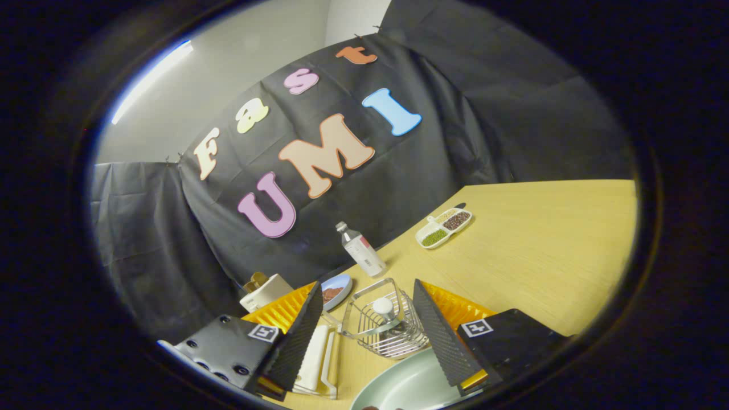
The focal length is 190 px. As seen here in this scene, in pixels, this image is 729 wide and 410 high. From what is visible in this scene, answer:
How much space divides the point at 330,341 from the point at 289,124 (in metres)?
1.066

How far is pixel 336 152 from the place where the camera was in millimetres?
840

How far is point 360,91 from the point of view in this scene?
0.805m

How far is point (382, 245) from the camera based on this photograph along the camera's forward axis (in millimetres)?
875

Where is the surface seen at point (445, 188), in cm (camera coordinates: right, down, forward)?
(33.7, -12.4, 77.5)

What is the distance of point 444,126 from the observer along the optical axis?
2.420ft

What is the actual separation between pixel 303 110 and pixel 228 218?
0.840m

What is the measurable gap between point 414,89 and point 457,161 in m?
0.489

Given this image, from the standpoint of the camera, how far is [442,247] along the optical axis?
0.421 meters

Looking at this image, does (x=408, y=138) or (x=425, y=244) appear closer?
(x=425, y=244)

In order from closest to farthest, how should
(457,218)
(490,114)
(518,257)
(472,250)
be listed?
(518,257) → (472,250) → (457,218) → (490,114)

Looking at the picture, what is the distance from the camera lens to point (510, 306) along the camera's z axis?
14.7 cm

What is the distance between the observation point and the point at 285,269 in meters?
0.923

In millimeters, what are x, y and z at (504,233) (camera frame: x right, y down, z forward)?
(272, 48, 301)

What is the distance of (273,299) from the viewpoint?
451mm

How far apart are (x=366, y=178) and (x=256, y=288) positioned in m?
0.700

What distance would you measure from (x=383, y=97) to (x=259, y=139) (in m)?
0.723

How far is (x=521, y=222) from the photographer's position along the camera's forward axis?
0.287 m

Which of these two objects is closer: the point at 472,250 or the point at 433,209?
the point at 472,250

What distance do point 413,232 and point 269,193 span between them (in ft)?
2.426

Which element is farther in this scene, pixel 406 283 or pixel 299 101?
pixel 299 101

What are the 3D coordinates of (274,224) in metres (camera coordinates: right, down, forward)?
(-0.501, 0.073, 0.892)

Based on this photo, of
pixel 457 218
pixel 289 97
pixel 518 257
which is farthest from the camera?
pixel 289 97
